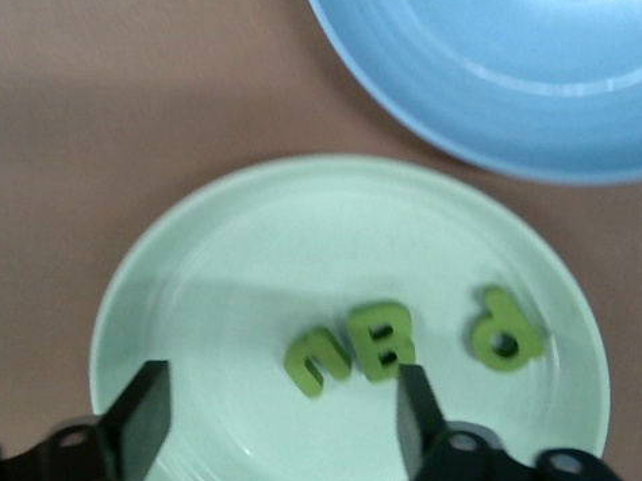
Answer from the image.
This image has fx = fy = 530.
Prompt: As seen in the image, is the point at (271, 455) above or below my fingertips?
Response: below

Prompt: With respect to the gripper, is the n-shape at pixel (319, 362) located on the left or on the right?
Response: right

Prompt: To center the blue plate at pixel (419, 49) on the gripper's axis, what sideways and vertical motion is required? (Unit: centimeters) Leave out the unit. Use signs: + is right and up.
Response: [+4.6, +11.3]

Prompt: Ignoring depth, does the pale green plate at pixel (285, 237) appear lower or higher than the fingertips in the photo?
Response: higher

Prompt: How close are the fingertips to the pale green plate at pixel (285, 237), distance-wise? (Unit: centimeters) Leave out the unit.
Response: 6.5

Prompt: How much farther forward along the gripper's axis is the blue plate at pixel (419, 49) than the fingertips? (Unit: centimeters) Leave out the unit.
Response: 2.6

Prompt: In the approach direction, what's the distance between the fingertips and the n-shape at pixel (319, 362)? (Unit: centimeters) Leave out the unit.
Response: 5.3

